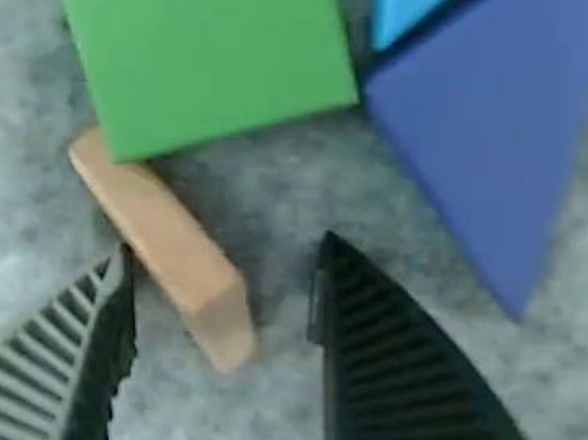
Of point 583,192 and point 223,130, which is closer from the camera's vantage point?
point 223,130

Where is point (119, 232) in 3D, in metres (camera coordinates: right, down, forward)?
(-0.028, 0.002, 0.116)

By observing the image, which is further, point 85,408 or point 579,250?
point 579,250

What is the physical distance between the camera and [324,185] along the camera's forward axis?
4.62 inches

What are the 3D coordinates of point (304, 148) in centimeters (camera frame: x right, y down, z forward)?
(0.2, -1.1, 11.5)

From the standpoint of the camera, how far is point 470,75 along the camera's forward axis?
0.346ft

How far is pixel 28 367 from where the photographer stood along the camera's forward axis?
0.09m

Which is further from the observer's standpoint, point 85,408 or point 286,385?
point 286,385

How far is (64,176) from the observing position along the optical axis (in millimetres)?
111

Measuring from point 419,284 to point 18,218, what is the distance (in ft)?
0.22

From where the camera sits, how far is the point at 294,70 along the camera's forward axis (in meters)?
0.10

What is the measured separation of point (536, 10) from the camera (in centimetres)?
10.3

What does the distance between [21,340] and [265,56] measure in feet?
0.17

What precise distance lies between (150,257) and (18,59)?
35mm

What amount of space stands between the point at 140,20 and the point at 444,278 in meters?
0.07

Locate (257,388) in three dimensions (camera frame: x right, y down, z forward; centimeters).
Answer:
(-0.6, 2.9, 12.9)

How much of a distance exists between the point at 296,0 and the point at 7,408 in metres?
0.06

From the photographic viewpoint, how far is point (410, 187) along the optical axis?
0.12 m

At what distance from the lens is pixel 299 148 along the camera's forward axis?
11.5 centimetres

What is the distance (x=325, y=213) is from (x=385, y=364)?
29 mm

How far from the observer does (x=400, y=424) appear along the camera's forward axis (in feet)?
0.29
